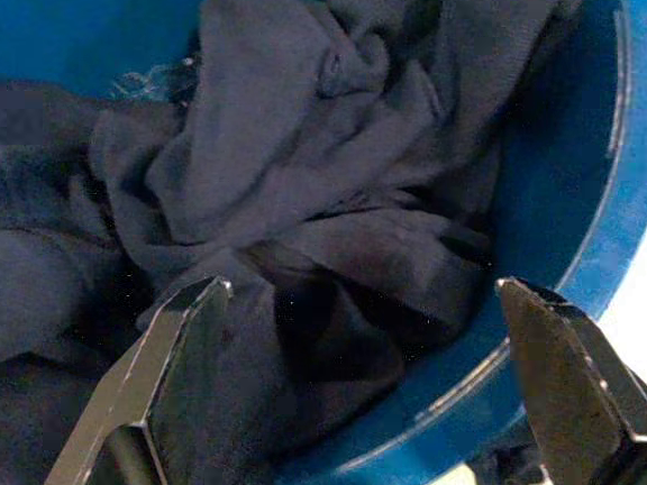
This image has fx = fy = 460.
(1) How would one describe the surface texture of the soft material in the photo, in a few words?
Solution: Wrinkled and folded
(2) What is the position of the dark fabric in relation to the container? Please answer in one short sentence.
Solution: The dark fabric is inside the container.
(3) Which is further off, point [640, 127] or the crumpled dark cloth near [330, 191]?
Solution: crumpled dark cloth near [330, 191]
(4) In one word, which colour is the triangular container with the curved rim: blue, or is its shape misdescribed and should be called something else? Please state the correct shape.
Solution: Round
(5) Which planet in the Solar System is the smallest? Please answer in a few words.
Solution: The planet Mercury
